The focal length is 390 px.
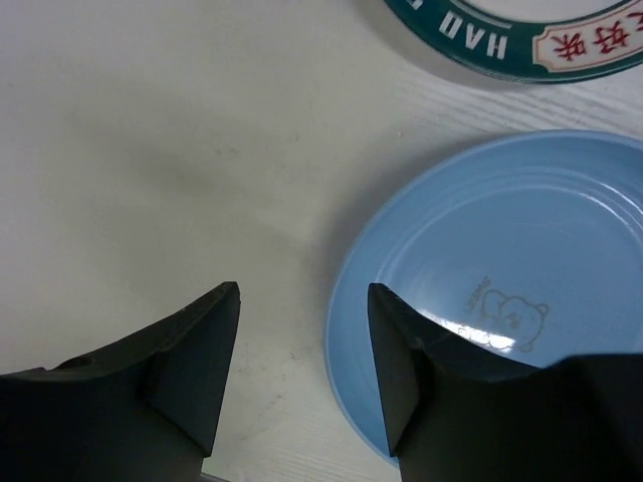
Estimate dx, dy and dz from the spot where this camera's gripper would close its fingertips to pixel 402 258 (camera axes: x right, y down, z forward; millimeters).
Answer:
(47, -10, 57)

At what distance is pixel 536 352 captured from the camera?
0.218m

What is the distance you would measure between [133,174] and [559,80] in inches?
8.00

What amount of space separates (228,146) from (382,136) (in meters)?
0.076

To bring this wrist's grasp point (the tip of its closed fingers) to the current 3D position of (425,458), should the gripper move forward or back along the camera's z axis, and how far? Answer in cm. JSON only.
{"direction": "back", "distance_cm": 7.3}

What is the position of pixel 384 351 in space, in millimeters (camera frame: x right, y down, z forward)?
(17, 30, 113)

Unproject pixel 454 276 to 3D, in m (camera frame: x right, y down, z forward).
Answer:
(0.069, 0.016, 0.208)

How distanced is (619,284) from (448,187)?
106mm

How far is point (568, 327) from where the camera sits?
0.213 meters

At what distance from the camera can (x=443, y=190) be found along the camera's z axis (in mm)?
194

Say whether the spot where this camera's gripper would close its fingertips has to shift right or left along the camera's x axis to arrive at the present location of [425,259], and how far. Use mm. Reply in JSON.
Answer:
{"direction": "right", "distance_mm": 59}

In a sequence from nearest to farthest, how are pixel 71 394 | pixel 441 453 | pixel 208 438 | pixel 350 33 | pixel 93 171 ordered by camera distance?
1. pixel 71 394
2. pixel 441 453
3. pixel 208 438
4. pixel 350 33
5. pixel 93 171

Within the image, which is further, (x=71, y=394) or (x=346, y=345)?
(x=346, y=345)

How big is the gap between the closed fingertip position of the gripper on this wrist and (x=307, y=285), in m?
0.066

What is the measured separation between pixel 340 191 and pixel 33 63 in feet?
0.529

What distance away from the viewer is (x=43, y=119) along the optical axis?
0.197m

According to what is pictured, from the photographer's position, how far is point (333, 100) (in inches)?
7.29

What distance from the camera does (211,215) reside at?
20.6 centimetres

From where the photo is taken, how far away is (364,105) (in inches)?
7.27

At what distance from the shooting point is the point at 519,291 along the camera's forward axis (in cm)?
20.8

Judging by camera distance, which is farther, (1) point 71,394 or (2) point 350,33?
(2) point 350,33

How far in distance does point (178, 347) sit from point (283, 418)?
0.183 meters

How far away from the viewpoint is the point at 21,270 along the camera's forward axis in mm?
224

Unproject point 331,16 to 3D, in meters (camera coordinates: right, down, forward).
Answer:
(0.003, -0.103, 0.174)

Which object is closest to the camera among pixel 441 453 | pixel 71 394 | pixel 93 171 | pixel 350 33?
pixel 71 394

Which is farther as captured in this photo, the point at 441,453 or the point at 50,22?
the point at 50,22

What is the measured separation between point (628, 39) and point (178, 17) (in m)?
0.193
